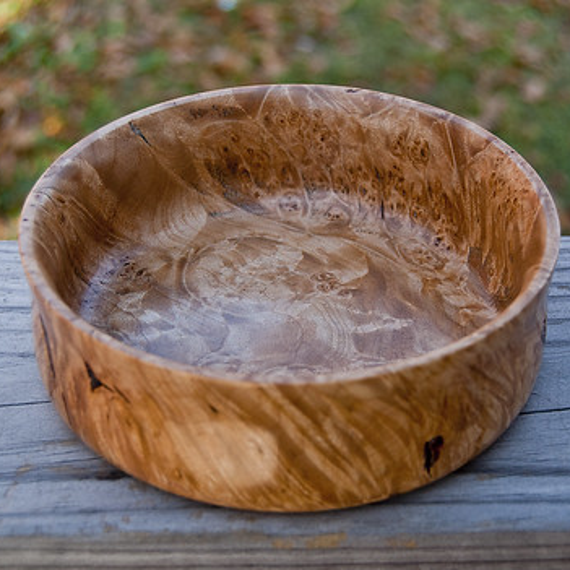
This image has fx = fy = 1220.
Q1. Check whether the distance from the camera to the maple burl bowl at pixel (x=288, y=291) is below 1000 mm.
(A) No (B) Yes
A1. B

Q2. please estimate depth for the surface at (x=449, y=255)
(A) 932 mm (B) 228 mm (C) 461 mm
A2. C

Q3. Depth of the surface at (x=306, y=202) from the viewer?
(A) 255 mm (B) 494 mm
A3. B

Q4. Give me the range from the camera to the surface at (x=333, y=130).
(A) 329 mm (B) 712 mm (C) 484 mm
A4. C

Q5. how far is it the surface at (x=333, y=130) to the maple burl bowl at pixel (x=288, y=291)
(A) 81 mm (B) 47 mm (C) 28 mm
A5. A

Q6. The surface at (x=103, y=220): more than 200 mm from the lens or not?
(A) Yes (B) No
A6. A

